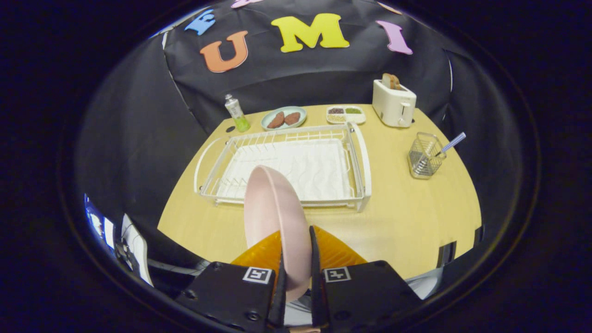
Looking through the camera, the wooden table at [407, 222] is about 25 centimetres away.
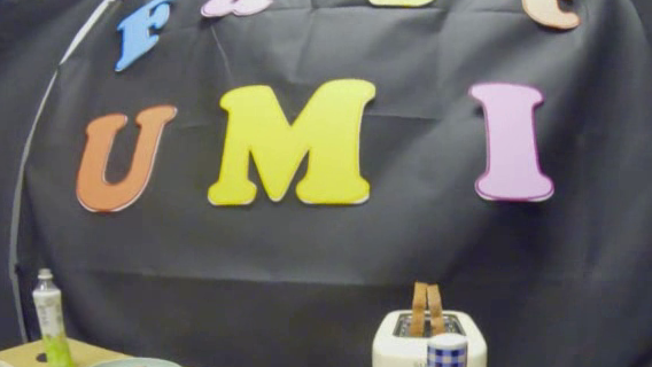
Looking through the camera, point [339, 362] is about 65 centimetres away.
